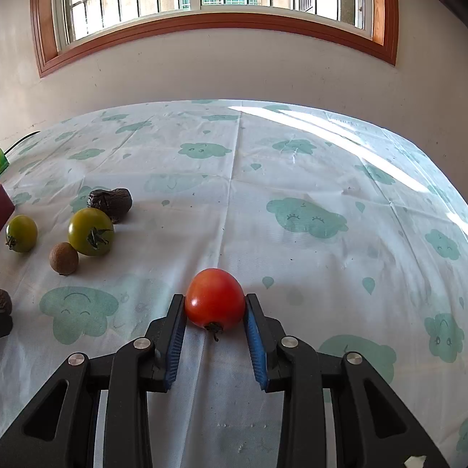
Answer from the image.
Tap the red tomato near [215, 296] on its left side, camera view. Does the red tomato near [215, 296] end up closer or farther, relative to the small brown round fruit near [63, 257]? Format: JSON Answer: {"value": "farther"}
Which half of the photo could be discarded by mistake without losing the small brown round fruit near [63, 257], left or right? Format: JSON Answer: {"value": "right"}
